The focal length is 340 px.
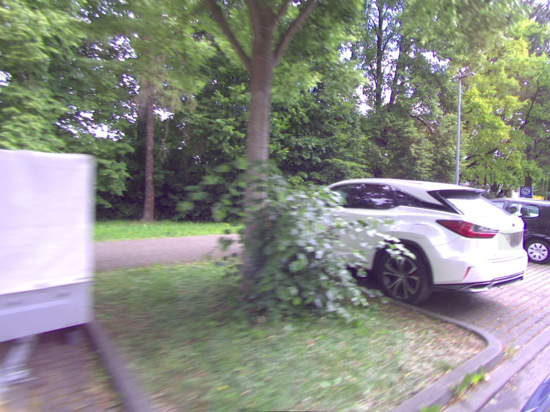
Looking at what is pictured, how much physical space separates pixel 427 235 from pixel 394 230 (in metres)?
0.49

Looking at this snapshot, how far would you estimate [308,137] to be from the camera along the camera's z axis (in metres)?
15.4

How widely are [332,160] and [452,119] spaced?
27.4 feet

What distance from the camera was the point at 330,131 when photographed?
627 inches

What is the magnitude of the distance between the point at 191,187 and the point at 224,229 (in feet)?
2.09

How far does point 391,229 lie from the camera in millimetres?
4645

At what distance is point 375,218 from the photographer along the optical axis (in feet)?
15.5

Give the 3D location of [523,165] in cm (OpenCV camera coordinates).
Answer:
(1732, -273, 2312)

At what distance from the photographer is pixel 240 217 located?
12.2 feet

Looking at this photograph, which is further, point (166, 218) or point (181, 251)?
point (166, 218)

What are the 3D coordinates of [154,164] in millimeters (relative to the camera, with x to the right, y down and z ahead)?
(-5392, -1770, 15440)

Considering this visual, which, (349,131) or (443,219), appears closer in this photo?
(443,219)

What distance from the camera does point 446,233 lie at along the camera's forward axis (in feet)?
13.4

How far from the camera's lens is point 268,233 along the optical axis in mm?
3656

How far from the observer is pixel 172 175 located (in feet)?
52.4

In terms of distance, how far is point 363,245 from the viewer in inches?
200

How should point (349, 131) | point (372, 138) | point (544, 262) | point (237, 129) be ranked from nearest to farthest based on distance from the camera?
point (544, 262)
point (237, 129)
point (349, 131)
point (372, 138)

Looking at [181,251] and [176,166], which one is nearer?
[181,251]

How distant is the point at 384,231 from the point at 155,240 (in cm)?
567

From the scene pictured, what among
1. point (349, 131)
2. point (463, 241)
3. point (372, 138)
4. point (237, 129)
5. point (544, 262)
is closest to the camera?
point (463, 241)

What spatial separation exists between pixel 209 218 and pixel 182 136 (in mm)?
3913

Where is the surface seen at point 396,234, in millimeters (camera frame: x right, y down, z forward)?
(1644, 369, 4579)

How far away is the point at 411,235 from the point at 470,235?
0.70 metres
